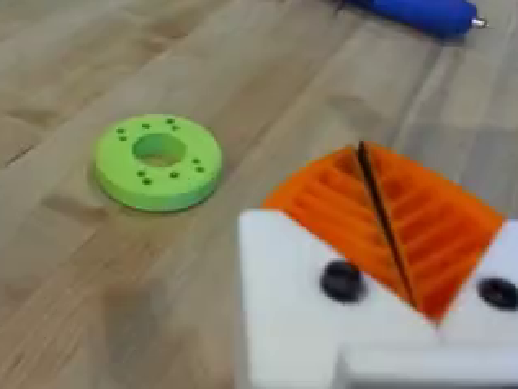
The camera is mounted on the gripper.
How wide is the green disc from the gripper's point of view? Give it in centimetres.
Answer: 8.6 centimeters.
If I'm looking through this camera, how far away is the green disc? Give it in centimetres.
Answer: 43.4 centimeters.
